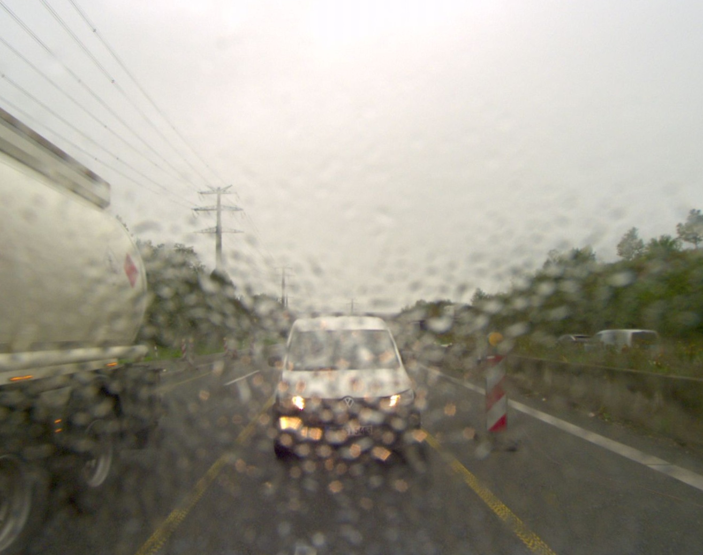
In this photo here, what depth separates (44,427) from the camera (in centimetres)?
337

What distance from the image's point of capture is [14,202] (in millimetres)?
3622

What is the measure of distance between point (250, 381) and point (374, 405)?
39.3 ft

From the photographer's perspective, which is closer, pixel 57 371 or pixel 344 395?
pixel 57 371

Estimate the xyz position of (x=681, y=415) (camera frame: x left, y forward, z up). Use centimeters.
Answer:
(-431, 659, -186)

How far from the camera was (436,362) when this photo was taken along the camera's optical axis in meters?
23.2

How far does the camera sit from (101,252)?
15.8 ft

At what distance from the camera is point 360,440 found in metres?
5.24

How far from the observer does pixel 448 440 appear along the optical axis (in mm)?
7206

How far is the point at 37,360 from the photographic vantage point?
12.0 feet

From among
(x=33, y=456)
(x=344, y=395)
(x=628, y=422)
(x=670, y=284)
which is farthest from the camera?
(x=670, y=284)

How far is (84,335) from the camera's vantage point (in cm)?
430

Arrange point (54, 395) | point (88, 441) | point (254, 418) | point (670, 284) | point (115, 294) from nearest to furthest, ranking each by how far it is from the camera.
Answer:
point (54, 395), point (88, 441), point (115, 294), point (254, 418), point (670, 284)

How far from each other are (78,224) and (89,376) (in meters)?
1.50

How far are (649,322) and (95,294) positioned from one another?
2360 inches

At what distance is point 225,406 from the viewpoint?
10.9m

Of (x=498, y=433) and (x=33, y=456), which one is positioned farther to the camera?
(x=498, y=433)

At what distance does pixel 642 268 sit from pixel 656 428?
70705 millimetres

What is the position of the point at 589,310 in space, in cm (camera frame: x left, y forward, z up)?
(-2972, 6424, -466)

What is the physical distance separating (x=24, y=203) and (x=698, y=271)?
6415 cm

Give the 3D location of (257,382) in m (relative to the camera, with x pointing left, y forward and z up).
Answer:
(3.36, 16.40, -3.71)

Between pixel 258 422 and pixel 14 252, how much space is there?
639cm
